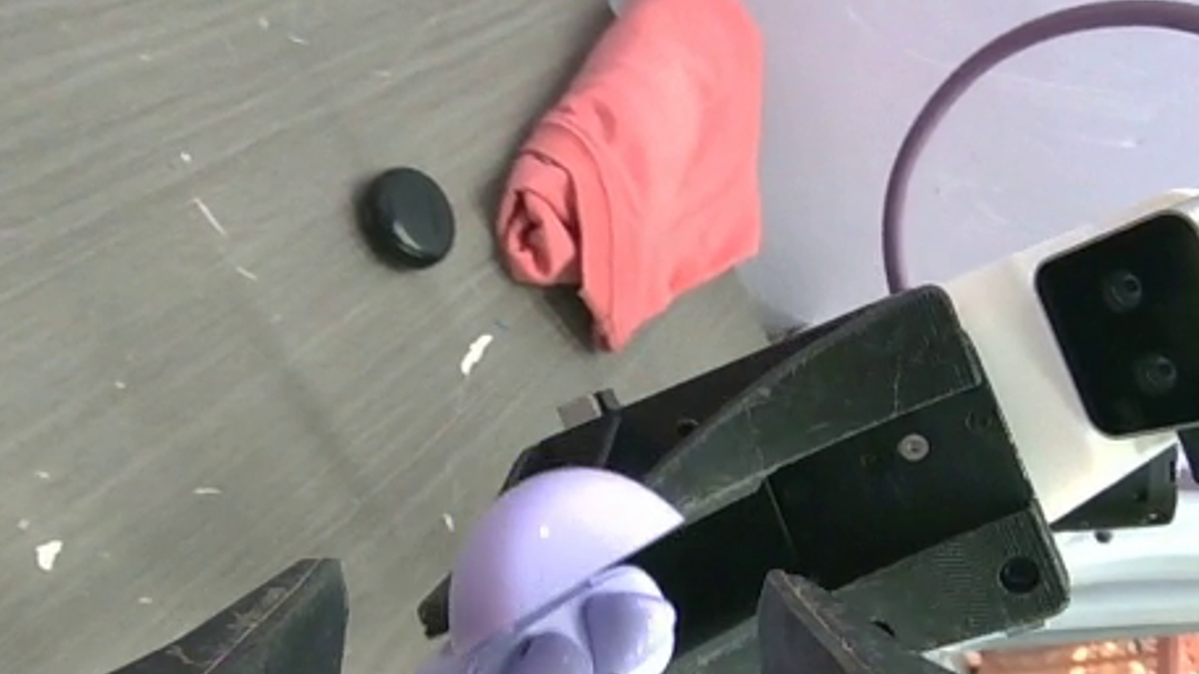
(1) Can you estimate how wide the small round black puck actually is (cm)?
Solution: 4.5
(2) Tell me which of the case and the small round black puck sits nearer to the lens.
Solution: case
